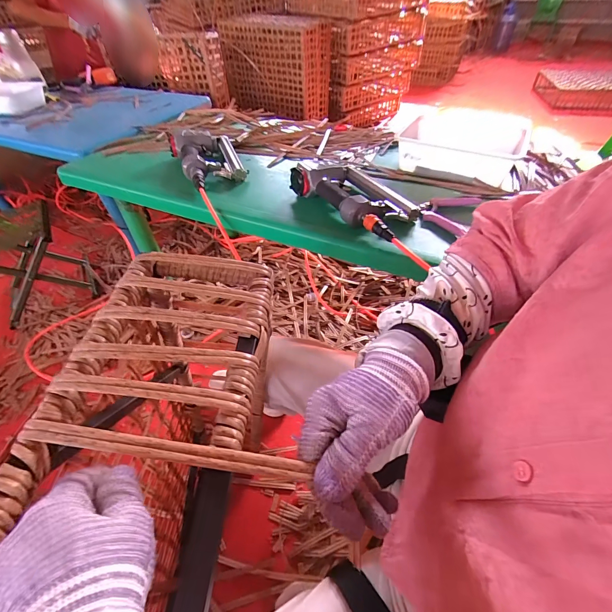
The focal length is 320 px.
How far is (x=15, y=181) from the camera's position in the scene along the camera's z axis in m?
1.623

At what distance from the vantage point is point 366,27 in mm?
1680

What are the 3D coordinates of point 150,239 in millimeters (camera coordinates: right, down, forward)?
(-505, -218, 1027)

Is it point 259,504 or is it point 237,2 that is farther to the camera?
point 237,2

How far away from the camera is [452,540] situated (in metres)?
0.182

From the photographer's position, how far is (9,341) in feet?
3.548

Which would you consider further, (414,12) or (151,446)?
(414,12)

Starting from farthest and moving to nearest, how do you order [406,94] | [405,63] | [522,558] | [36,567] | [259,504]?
[406,94] → [405,63] → [259,504] → [522,558] → [36,567]

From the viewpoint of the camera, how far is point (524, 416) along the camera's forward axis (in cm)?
18.7

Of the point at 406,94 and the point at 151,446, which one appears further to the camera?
the point at 406,94

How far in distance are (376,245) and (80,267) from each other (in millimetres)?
1283

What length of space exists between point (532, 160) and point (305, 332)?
28.82 inches

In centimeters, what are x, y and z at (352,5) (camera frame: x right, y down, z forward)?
(29.2, -189.6, 199.1)

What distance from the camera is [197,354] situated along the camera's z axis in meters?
0.238

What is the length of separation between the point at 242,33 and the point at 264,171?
157.0 centimetres

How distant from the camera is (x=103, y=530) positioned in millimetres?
150

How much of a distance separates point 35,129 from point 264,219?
3.391 ft

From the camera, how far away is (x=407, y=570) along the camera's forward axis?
0.245 metres

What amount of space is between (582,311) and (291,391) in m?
0.355

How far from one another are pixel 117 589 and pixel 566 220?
33.5cm

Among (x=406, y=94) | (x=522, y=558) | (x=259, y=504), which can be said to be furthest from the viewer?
(x=406, y=94)

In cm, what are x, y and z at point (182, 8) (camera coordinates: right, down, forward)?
(-79.6, -192.7, 204.5)

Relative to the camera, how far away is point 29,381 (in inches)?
37.93
